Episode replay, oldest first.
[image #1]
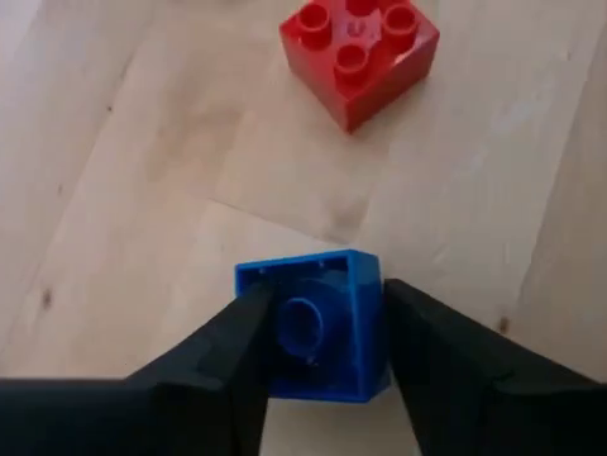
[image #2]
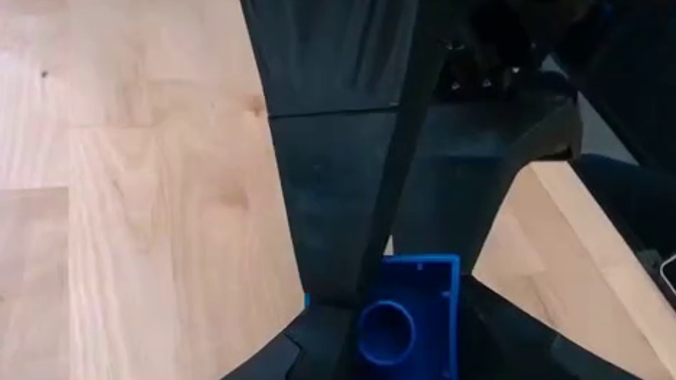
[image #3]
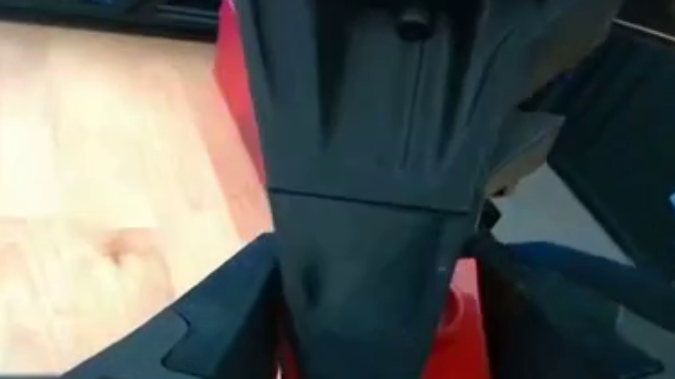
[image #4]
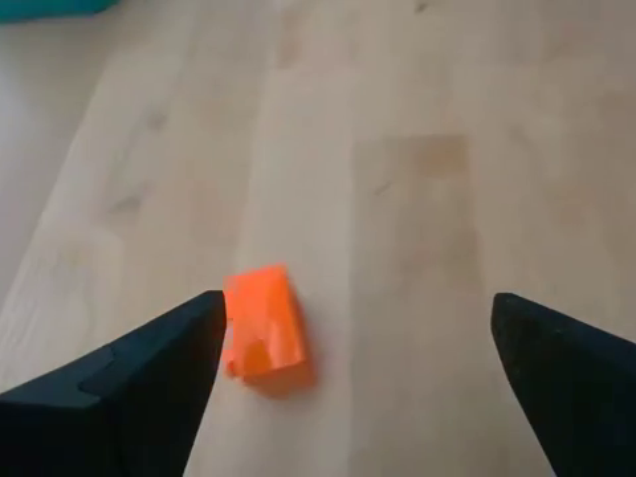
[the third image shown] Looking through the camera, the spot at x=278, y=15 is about 87 mm away.
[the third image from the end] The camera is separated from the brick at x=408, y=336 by 89 mm.
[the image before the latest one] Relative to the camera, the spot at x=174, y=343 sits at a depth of 66 mm.
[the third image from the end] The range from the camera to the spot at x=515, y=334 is 72 mm.
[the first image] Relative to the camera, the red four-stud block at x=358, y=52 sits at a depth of 95 mm.
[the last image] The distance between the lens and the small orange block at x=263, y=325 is 126 mm.
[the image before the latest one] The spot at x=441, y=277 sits 82 mm from the camera.
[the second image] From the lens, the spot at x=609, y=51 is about 2107 mm away.
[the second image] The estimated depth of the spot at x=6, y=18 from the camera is 330 mm.
